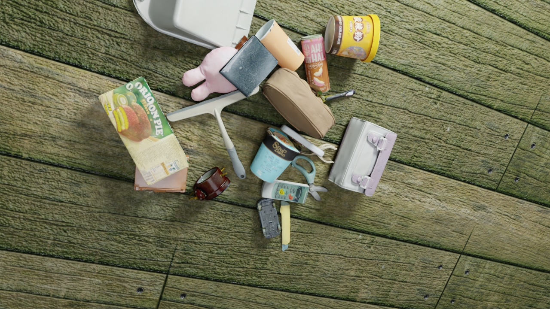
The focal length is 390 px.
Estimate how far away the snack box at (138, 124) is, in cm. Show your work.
Opposite edges: (119, 86), (168, 176)
Actual size across the line of sight ≈ 24.7 cm
Apparent size = √((168 - 119)² + (176 - 86)²) = 102 px
Distance = focal length · actual size / apparent size = 390 · 24.7 / 102 = 94.4 cm
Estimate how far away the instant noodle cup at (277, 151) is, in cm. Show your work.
Opposite edges: (287, 136), (254, 175)
Actual size across the line of sight ≈ 13.7 cm
Apparent size = √((287 - 254)² + (175 - 136)²) = 51 px
Distance = focal length · actual size / apparent size = 390 · 13.7 / 51 = 104.8 cm
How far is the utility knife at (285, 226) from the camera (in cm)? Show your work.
Opposite edges: (284, 201), (286, 249)
Actual size across the line of sight ≈ 14.4 cm
Apparent size = √((286 - 284)² + (249 - 201)²) = 48 px
Distance = focal length · actual size / apparent size = 390 · 14.4 / 48 = 117.0 cm
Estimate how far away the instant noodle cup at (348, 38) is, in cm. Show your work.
Opposite edges: (323, 38), (380, 38)
Actual size across the line of sight ≈ 14.3 cm
Apparent size = 380 - 323 = 57 px
Distance = focal length · actual size / apparent size = 390 · 14.3 / 57 = 97.8 cm
